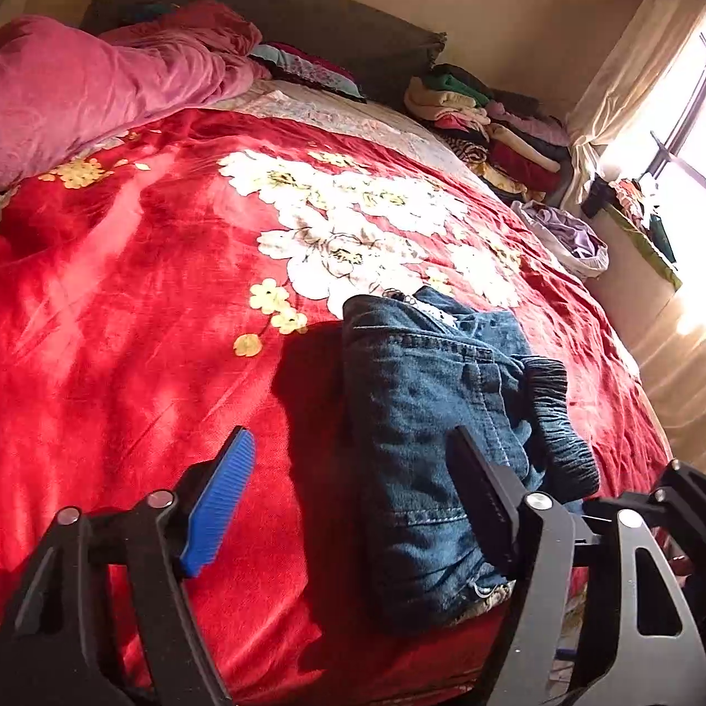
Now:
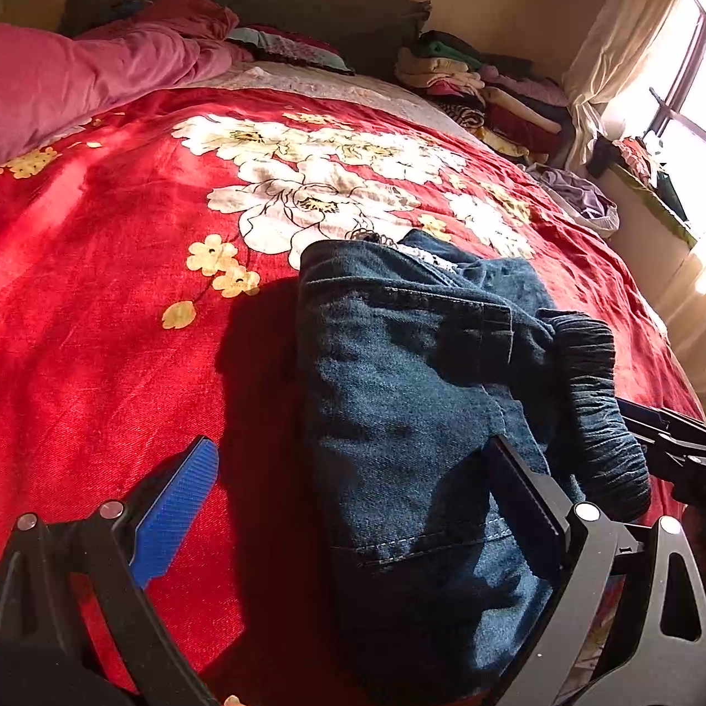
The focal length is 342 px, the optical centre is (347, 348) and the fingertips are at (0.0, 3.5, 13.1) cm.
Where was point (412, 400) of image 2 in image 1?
[433, 415]
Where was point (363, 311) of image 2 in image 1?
[398, 351]
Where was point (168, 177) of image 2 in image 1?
[223, 217]
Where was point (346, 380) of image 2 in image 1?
[388, 401]
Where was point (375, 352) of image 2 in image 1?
[408, 379]
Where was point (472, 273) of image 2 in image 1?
[467, 325]
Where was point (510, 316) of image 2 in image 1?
[492, 356]
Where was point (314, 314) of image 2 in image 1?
[360, 352]
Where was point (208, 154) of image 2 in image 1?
[252, 195]
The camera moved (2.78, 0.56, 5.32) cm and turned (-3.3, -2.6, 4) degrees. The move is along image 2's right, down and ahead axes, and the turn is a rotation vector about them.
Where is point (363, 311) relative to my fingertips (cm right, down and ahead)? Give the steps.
Match in image 1: (398, 351)
Lens distortion: small
Without the rotation = (398, 351) rotated by (3.3, 2.6, -4) degrees = (413, 327)
Shift in x = 413 − 363 = 50 px
Pixels from centre = 413 − 347 = 66 px
Depth = (focal length × move right − pixels from centre × move ahead) / shift = (342 × 2.78 − 66 × 5.32) / 50 = (950.76 − 351.12) / 50 = 599.64 / 50 = 12.0 cm
Right of the camera = (x − centre x) × depth / focal length = (363 − 347) × 12.0 / 342 = 0.6 cm
Down from the camera = (y − centre y) × depth / focal length = (311 − 348) × 12.0 / 342 = -1.3 cm
From the fingertips = (right, down, depth) − fingertips = (0.6, -1.3, 12.0) − (0.0, 3.5, 13.1) = (0.6, -4.8, -1.1) cm
Would closing now pinch that exact spot? no
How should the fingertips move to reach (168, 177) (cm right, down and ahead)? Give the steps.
Match in image 1: (223, 217)
Lens distortion: too large to triangulate
Depth by eye ≈ 19.2 cm
Right of the camera ≈ -12.4 cm
Down from the camera ≈ -11.9 cm
From the fingertips = (right, down, depth) − fingertips = (-12.4, -11.9, 19.2) − (0.0, 3.5, 13.1) = (-12.4, -15.4, 6.1) cm
Would closing now pinch that exact spot? no
